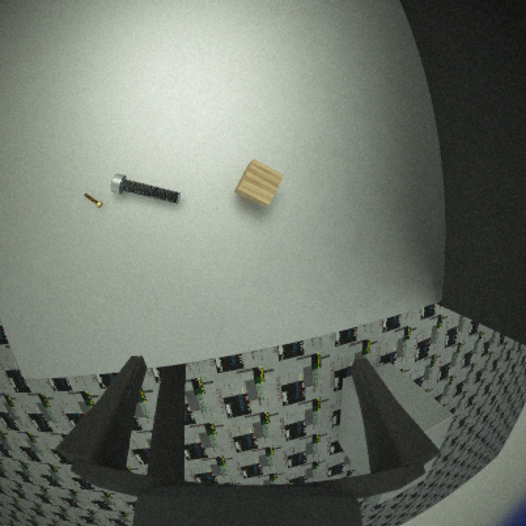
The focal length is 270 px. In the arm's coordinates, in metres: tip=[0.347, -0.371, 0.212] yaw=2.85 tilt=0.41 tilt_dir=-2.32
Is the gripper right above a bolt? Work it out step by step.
Bolt: pixel (141, 189)
Spot straight below the gripper: (216, 269)
Error right in the picture ~ -0.093 m
Error up in the picture ~ 0.108 m
Picture right, in the arm's axes = (cos(yaw), sin(yaw)) = (cos(2.85), sin(2.85)) = (-0.958, 0.287)
Picture up, in the arm's axes = (-sin(yaw), cos(yaw)) = (-0.287, -0.958)
Move = error right * picture right + error up * picture up = -0.093 * (-0.958, 0.287) + 0.108 * (-0.287, -0.958) = (0.058, -0.130) m
Target = tip + move = (0.347, -0.371) + (0.058, -0.130) = (0.405, -0.501) m
Distance to move = sqrt(0.058**2 + (-0.130)**2) = 0.142 m
Lined up (within 0.02 m)? 0.142 >= 0.02, so no
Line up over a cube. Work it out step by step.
Cube: pixel (258, 183)
Spot straight below the gripper: (216, 269)
Error right in the picture ~ 0.047 m
Error up in the picture ~ 0.110 m
Picture right, in the arm's axes = (cos(yaw), sin(yaw)) = (cos(2.85), sin(2.85)) = (-0.958, 0.287)
Picture up, in the arm's axes = (-sin(yaw), cos(yaw)) = (-0.287, -0.958)
Move = error right * picture right + error up * picture up = 0.047 * (-0.958, 0.287) + 0.110 * (-0.287, -0.958) = (-0.077, -0.092) m
Target = tip + move = (0.347, -0.371) + (-0.077, -0.092) = (0.270, -0.463) m
Distance to move = sqrt((-0.077)**2 + (-0.092)**2) = 0.120 m
Lined up before moving (within 0.02 m)? 0.120 >= 0.02, so no
